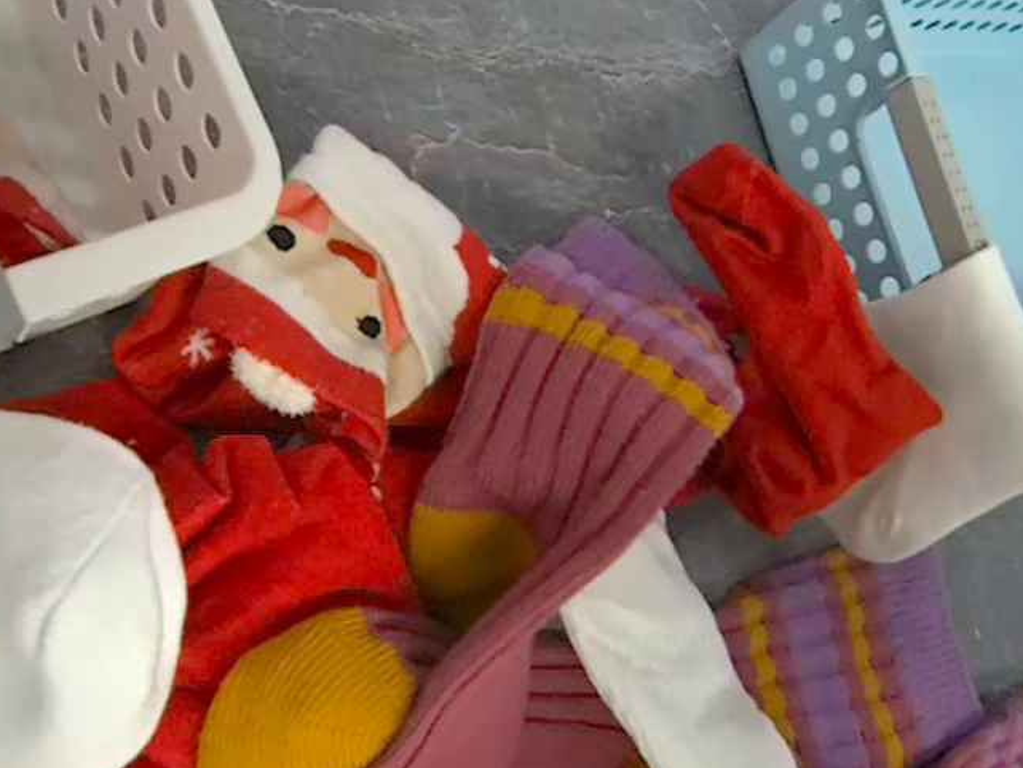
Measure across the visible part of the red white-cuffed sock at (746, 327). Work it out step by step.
Physical size ≈ 11.0 cm
Opposite edges: (670, 201), (847, 493)
Size in the image = sqrt((847 - 670)^2 + (493 - 201)^2) = 341 px
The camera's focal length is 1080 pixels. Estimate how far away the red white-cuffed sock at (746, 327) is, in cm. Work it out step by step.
Depth = focal length * physical size / size in the image = 1080 * 11.0 / 341 = 34.8 cm
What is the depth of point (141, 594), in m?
0.23
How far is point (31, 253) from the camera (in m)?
0.27
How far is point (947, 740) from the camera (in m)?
0.41
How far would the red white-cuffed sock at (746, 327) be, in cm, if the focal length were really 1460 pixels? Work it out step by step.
Depth = focal length * physical size / size in the image = 1460 * 11.0 / 341 = 47.1 cm
